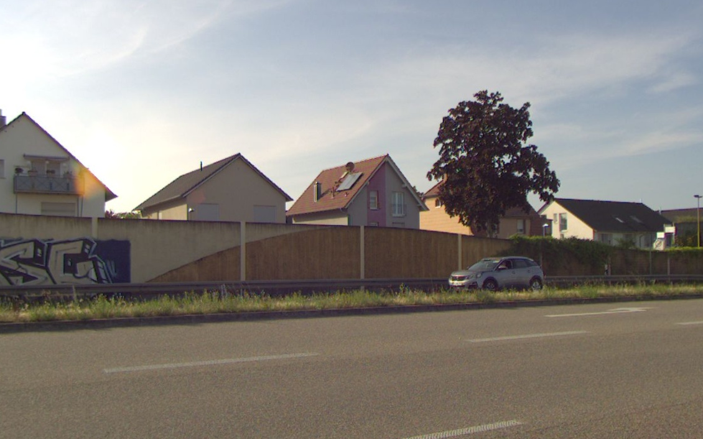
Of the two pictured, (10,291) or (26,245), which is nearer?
(10,291)

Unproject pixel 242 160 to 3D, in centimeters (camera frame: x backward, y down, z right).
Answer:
(-4832, -454, -868)

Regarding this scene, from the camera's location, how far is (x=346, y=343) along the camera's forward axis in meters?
9.20

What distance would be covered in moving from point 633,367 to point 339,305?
6850mm

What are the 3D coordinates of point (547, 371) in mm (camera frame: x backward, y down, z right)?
(-7592, 1759, 2325)

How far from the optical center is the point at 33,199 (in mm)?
39437

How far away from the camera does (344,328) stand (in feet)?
35.1

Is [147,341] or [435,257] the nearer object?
[147,341]

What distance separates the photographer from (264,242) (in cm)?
2576

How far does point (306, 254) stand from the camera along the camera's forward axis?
26.9m

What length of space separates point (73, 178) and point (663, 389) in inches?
1558

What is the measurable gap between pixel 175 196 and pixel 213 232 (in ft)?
79.1

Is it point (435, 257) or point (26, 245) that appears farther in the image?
point (435, 257)

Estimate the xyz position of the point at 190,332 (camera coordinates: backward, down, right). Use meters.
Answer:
(-9.99, 1.82, -2.70)

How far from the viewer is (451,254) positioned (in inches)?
1250

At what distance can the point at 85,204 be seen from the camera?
41344 millimetres

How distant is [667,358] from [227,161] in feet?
137

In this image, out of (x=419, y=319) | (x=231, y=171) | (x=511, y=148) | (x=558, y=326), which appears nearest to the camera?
(x=558, y=326)

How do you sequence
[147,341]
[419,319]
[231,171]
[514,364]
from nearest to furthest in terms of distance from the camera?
[514,364]
[147,341]
[419,319]
[231,171]

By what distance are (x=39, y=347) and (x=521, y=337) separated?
737cm

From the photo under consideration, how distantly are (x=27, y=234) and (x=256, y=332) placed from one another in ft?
47.2

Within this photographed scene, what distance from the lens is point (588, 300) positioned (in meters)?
17.1

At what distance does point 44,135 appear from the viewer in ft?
132
